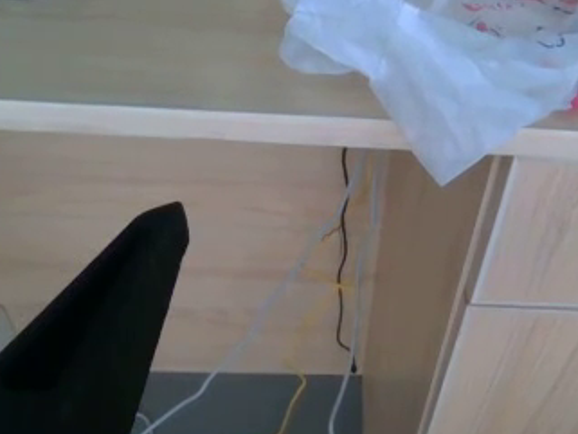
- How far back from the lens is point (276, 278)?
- Around 39.0 inches.
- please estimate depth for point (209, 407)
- I'd estimate 44.2 inches.
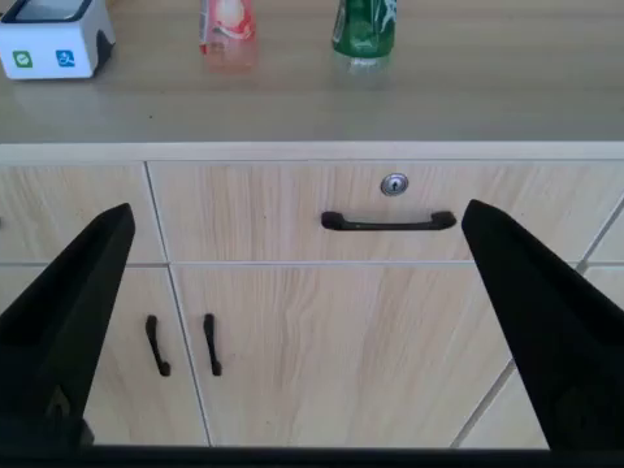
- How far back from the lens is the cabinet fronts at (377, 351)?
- Around 21.7 inches.
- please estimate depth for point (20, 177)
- I'd estimate 13.0 inches.
